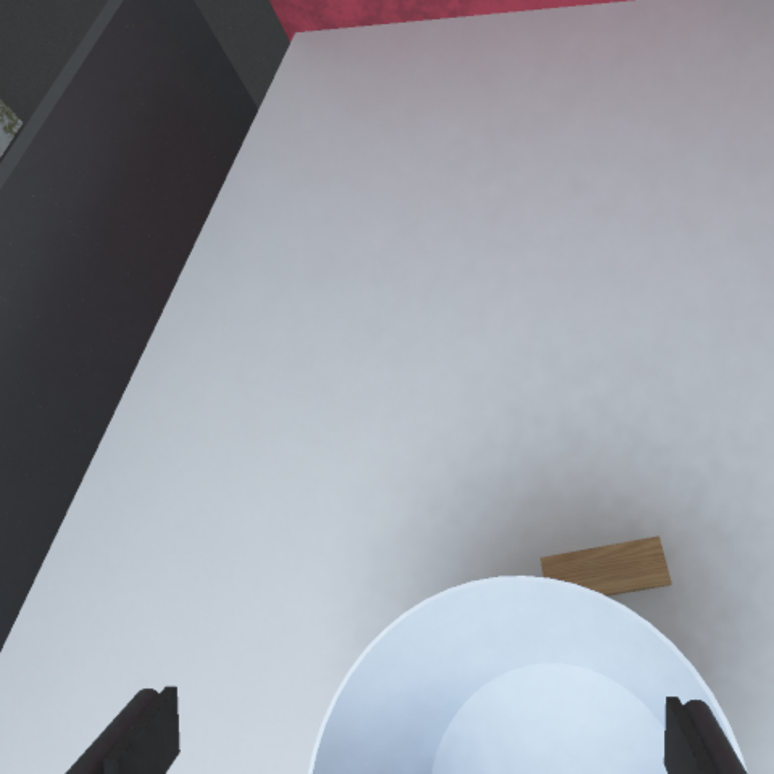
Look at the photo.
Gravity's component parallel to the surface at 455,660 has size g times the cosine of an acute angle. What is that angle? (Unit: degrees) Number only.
9
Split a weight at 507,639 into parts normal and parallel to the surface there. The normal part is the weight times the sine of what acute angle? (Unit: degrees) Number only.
9
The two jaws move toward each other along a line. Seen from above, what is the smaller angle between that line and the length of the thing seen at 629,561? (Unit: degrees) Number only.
7
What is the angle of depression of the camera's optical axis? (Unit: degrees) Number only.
55
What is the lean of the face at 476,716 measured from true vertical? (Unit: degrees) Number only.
90
